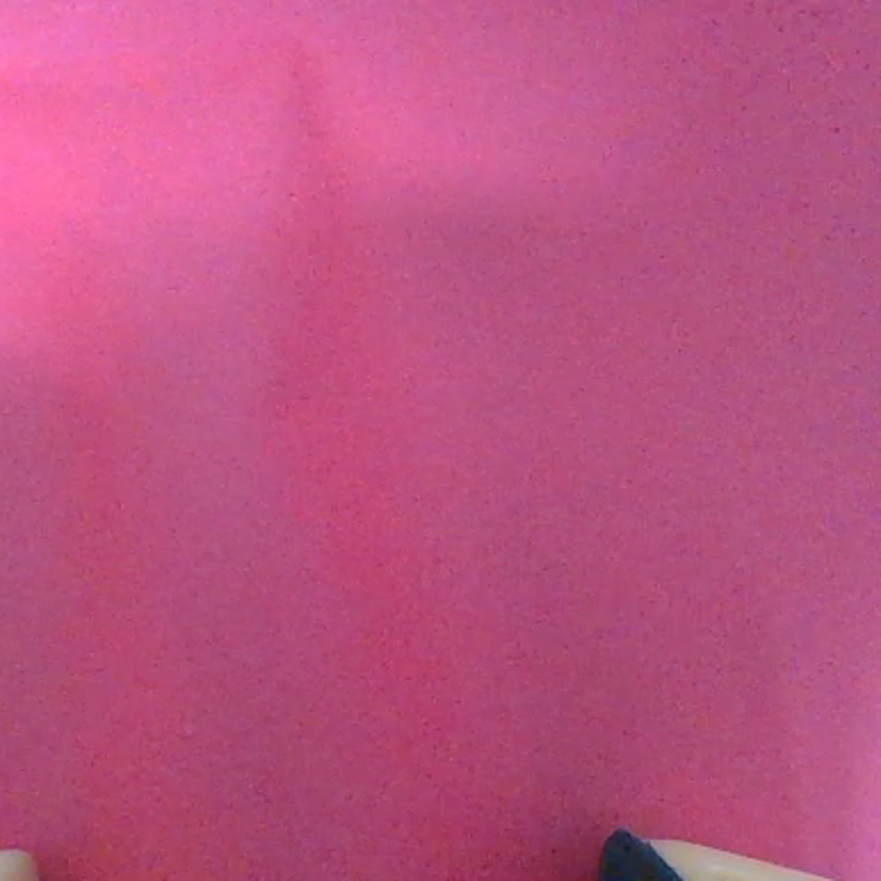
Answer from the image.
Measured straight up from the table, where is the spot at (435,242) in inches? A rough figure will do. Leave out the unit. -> 0
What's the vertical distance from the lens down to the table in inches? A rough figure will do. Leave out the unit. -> 4
